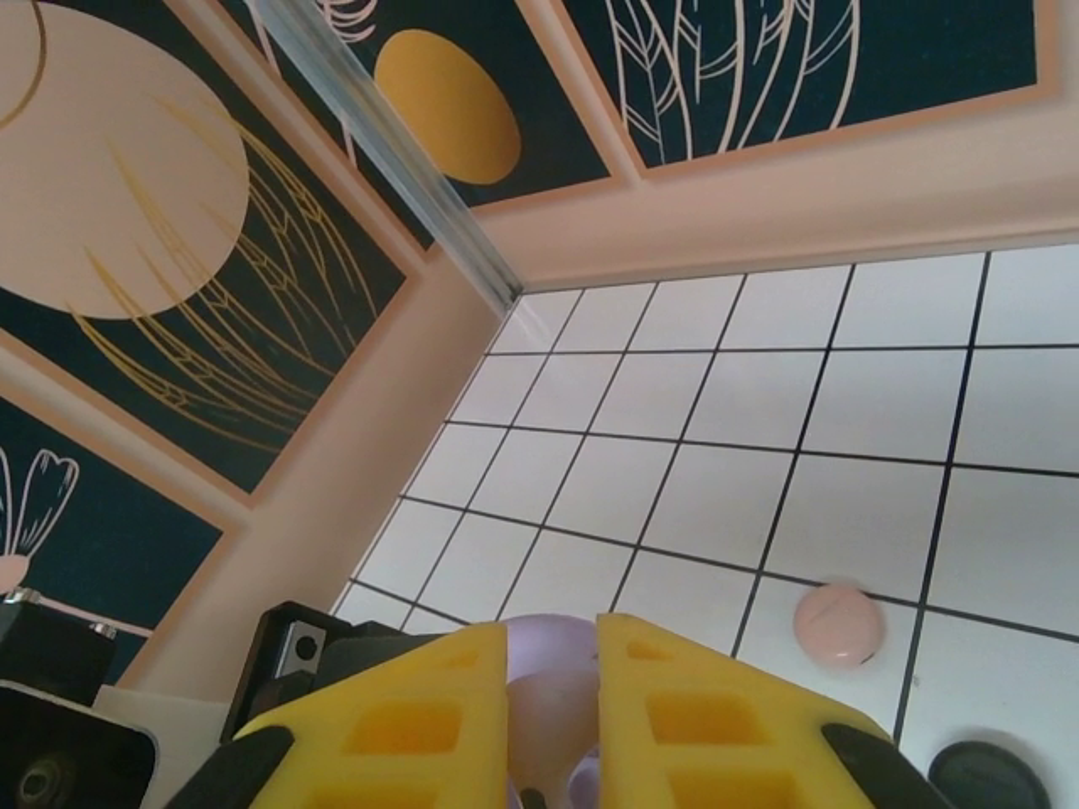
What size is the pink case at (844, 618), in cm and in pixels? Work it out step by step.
Physical size ~ 5.0 cm
Edges: (807, 656), (867, 596)
Size in the image = sqrt((867 - 807)**2 + (656 - 596)**2) = 85 px
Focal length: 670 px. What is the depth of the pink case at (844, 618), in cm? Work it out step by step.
Distance = focal length * physical size / size in the image = 670 * 5.0 / 85 = 39.4 cm
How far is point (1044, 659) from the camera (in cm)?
34.4
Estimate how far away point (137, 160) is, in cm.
58.3
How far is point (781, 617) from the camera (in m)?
0.429
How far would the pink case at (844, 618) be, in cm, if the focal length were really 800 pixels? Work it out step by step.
Distance = focal length * physical size / size in the image = 800 * 5.0 / 85 = 47.1 cm
